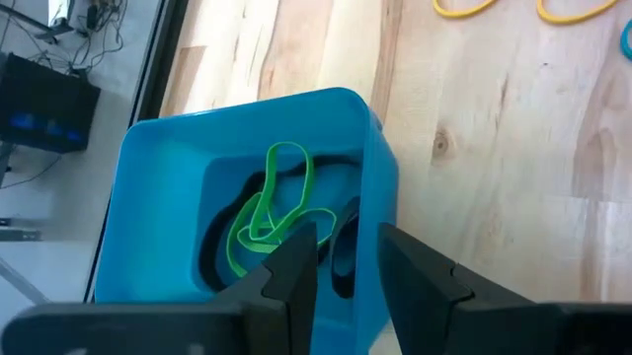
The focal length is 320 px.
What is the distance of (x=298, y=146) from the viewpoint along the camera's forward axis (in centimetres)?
20.7

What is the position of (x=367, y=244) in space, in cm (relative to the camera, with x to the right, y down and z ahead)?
(2.0, 2.6, 13.0)

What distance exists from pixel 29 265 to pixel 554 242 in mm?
3064

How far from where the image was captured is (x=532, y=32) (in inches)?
6.51

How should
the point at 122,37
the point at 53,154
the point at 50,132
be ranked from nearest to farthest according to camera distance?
the point at 50,132 → the point at 122,37 → the point at 53,154

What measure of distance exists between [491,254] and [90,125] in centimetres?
255.9

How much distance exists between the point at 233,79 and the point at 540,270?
25.4cm

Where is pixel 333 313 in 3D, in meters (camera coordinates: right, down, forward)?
(0.009, 0.079, 0.191)

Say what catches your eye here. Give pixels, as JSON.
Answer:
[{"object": "green rubber band", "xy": [264, 213]}]

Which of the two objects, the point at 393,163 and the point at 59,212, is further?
the point at 59,212

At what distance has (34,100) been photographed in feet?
6.13

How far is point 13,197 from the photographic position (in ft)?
8.37

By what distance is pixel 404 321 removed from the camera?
8.1cm

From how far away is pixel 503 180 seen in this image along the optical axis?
0.16 metres

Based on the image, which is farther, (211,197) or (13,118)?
(13,118)

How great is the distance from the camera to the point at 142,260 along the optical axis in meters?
0.23

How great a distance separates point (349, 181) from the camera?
0.20 metres

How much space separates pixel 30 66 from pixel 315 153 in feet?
7.96
